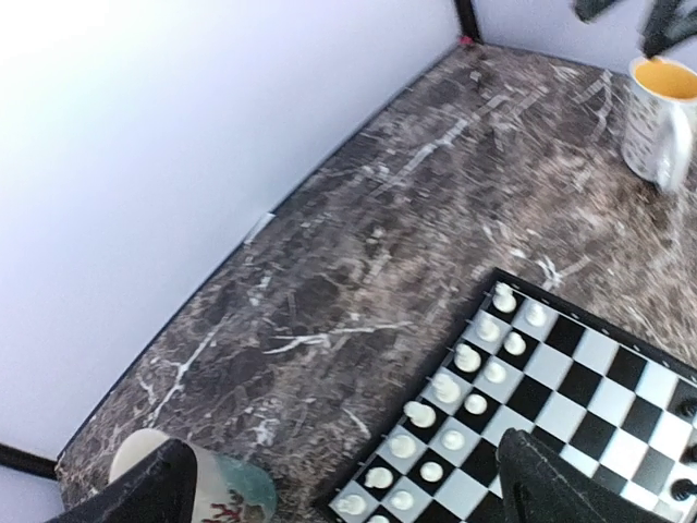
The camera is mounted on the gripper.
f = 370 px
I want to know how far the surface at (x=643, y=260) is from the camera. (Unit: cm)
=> 28.6 cm
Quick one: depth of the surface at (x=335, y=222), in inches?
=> 19.0 in
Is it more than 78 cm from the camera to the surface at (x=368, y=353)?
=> nope
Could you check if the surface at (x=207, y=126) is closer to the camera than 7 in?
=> nope
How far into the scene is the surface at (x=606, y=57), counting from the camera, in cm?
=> 46.7 cm
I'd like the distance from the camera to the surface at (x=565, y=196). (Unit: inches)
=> 14.3 in
